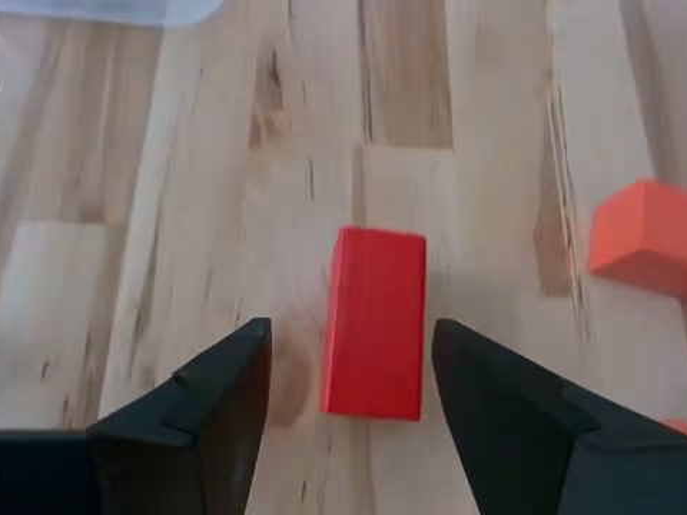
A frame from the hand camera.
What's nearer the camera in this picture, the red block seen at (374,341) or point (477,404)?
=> point (477,404)
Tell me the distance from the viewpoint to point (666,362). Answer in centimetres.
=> 17.7 cm
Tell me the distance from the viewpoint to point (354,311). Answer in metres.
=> 0.144 m
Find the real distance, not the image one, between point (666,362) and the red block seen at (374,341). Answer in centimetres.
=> 11.6 cm
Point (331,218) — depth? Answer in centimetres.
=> 18.4 cm
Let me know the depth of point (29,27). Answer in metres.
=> 0.200 m
